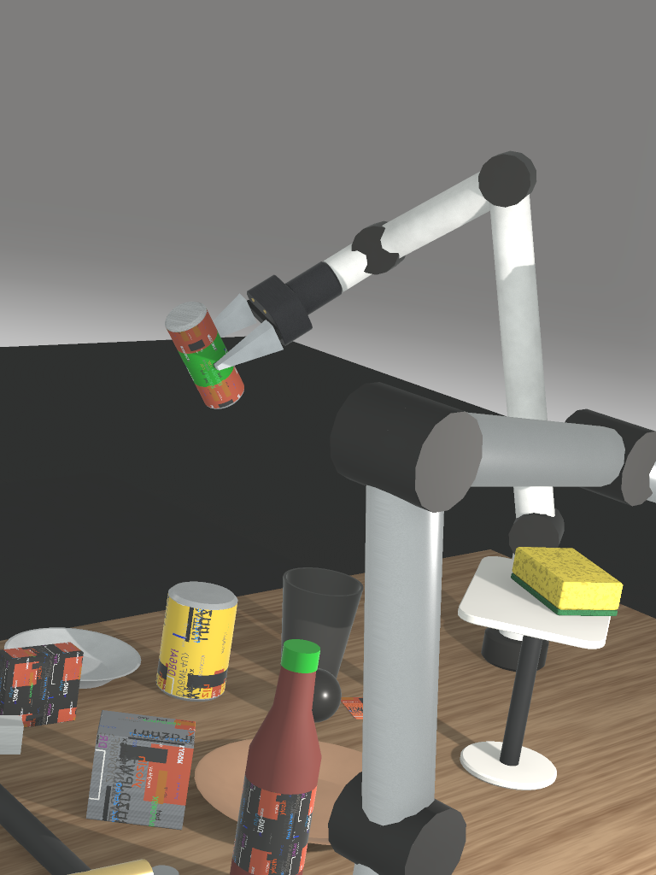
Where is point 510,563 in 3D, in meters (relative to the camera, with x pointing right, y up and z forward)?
(0.192, -0.133, 1.869)

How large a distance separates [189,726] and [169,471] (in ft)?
13.424

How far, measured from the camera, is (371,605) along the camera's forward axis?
1171mm

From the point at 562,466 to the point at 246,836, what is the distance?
40.2 centimetres

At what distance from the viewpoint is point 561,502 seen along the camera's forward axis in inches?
237.52

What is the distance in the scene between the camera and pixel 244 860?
4.762 ft

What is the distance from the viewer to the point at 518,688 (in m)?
1.795

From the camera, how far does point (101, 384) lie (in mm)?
6673

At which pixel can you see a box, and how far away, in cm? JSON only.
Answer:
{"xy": [141, 770], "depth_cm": 157.2}

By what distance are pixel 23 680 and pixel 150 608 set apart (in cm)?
273.7

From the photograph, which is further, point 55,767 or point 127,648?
point 127,648

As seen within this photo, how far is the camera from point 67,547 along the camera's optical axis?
4.810 meters

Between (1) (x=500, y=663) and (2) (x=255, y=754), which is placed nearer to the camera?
(2) (x=255, y=754)

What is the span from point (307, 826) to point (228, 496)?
406.9 cm

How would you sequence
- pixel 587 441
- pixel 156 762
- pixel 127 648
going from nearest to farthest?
1. pixel 587 441
2. pixel 156 762
3. pixel 127 648

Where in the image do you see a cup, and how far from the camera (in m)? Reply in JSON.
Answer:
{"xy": [320, 611], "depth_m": 1.923}

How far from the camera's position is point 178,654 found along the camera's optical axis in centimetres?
185.5

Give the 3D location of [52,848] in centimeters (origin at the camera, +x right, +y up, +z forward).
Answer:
(-22.8, -34.1, 147.2)

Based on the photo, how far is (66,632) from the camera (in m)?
1.951
